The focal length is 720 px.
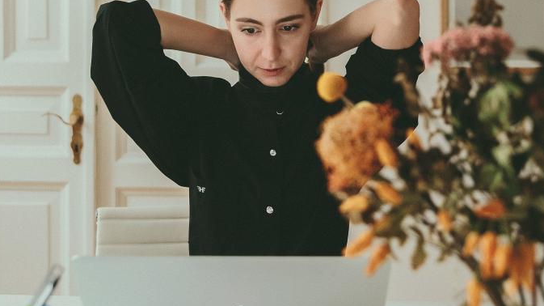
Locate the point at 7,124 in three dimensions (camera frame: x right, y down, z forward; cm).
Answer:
(-96, -10, 264)

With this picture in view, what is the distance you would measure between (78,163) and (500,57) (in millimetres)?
2213

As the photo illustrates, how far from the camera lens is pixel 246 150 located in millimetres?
1540

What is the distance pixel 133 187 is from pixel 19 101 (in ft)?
1.72

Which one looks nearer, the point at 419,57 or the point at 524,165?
the point at 524,165

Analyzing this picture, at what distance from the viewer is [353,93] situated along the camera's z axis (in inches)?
59.5

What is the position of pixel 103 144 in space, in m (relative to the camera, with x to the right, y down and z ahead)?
(-0.61, -0.03, 2.63)

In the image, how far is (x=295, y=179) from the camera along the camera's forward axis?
1513mm

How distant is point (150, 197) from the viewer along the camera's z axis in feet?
8.58

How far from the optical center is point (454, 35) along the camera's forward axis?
58cm

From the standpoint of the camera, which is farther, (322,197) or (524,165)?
(322,197)

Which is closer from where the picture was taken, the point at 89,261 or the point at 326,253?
the point at 89,261

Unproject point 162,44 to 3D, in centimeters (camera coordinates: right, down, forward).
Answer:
(-24, -23, 155)

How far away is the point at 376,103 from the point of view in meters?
1.49

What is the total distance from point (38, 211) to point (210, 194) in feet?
4.39

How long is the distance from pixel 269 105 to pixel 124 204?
1269 millimetres

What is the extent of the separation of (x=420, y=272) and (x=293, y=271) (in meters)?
1.79

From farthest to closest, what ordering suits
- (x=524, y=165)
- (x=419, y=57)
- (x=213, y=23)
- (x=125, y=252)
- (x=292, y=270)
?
(x=213, y=23), (x=125, y=252), (x=419, y=57), (x=292, y=270), (x=524, y=165)

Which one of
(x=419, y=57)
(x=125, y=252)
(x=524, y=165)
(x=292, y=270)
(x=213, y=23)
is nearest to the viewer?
(x=524, y=165)

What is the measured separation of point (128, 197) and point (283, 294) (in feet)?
6.04

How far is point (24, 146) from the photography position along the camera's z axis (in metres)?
2.65

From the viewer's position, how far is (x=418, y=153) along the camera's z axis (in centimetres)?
59

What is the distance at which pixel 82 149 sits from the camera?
261cm
